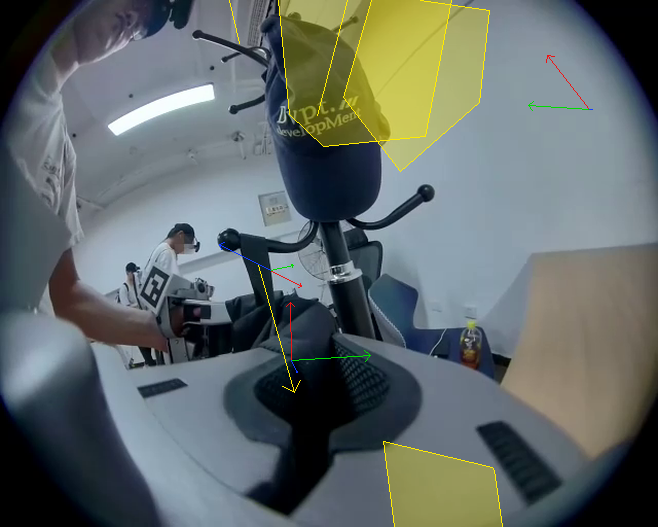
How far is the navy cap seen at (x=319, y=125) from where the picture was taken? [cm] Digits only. 11
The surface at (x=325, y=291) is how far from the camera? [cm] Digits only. 266
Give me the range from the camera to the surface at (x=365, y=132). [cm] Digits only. 13
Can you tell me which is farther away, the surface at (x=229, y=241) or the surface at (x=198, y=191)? surface at (x=198, y=191)
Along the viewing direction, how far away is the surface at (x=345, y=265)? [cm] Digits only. 21
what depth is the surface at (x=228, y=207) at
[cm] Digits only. 210
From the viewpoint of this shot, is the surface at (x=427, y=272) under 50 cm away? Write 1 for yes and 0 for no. 0
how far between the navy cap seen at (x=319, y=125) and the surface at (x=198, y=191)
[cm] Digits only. 289
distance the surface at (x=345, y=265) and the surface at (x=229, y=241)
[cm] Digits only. 14
